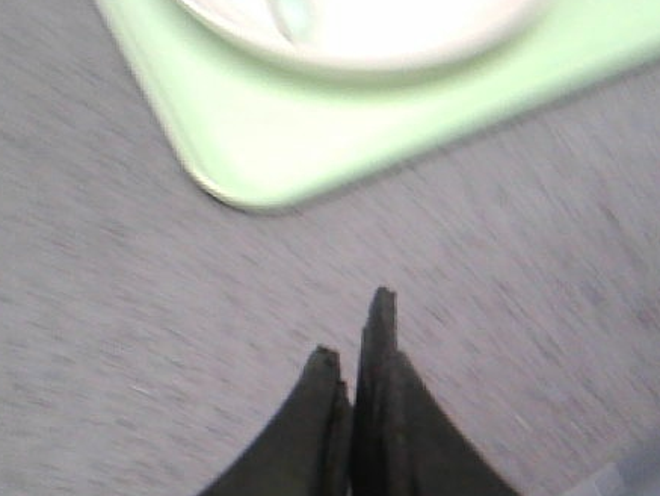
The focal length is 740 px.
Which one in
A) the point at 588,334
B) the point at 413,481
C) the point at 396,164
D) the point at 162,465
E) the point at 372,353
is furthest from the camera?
the point at 396,164

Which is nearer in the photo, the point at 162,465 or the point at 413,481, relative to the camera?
the point at 413,481

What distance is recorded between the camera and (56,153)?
0.343 meters

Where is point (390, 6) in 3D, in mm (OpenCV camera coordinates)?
(33, -131, 399)

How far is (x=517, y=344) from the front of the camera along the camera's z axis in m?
0.299

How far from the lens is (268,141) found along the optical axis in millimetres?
348

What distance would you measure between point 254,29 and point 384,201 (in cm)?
12.2

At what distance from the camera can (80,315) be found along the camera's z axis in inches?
11.91

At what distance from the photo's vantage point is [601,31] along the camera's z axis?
1.291 ft

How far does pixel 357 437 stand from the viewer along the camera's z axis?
112 millimetres

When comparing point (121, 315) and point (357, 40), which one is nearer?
point (121, 315)

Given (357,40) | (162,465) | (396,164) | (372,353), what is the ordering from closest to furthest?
(372,353), (162,465), (396,164), (357,40)

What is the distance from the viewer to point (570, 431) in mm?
281

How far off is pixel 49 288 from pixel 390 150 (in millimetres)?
159

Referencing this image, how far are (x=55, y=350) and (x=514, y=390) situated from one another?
179 millimetres

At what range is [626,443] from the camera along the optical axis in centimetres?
27.8

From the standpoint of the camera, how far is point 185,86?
1.192 ft

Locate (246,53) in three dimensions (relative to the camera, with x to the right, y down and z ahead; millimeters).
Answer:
(-42, -98, 376)

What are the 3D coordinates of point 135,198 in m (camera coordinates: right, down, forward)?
(-0.086, -0.022, 0.332)

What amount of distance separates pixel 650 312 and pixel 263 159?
182mm

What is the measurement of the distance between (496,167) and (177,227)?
149 mm

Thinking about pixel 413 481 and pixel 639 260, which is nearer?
pixel 413 481

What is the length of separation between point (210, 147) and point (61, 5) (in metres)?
0.122
